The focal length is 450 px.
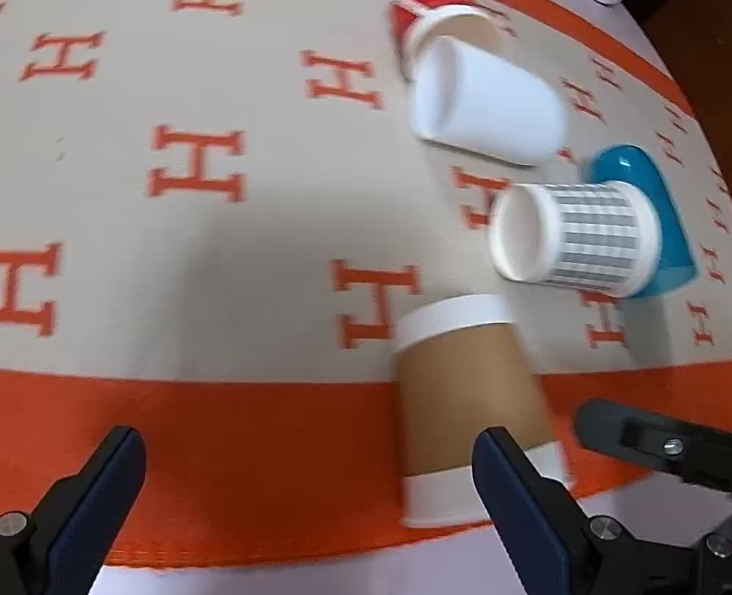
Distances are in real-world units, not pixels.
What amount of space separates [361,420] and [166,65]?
0.714 ft

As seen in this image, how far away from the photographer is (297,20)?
0.264m

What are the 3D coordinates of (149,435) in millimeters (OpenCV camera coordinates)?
(-85, 55, 159)

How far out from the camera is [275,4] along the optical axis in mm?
264

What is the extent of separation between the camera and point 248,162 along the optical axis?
0.215 meters

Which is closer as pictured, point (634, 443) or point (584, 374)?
point (634, 443)

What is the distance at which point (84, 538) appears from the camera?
0.219 ft

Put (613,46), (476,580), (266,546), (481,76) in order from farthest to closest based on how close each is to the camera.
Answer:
(613,46), (481,76), (476,580), (266,546)

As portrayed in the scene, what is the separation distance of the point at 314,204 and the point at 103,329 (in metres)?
0.116

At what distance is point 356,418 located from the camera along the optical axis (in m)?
0.195

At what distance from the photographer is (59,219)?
169 mm

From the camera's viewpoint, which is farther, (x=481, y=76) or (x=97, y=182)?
(x=481, y=76)

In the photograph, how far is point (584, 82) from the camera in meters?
0.395

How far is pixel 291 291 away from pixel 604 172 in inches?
9.57

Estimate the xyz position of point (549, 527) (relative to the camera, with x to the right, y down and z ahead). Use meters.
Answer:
(0.037, 0.043, 0.075)

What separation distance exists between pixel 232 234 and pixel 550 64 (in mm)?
362

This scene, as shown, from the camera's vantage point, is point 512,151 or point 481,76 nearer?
point 481,76

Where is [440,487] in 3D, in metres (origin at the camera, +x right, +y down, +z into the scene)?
(0.030, 0.071, 0.160)

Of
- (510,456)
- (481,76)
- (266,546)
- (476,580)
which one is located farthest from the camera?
(481,76)

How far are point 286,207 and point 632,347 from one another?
0.843ft

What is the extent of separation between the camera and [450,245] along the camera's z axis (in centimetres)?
24.6

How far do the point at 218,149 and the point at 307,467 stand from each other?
15.7cm

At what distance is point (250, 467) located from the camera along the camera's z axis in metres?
0.171
